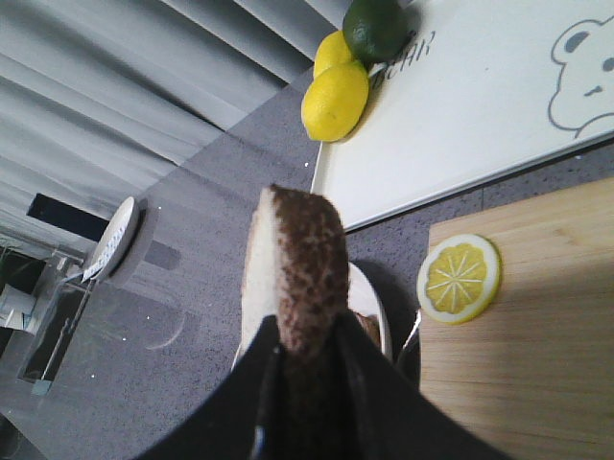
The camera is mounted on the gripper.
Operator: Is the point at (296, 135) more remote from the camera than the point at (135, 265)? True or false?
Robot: False
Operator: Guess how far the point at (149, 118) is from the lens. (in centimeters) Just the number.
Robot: 92
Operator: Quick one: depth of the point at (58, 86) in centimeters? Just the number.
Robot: 91
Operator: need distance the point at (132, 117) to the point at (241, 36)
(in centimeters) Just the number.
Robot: 34
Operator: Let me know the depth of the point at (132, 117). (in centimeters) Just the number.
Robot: 93
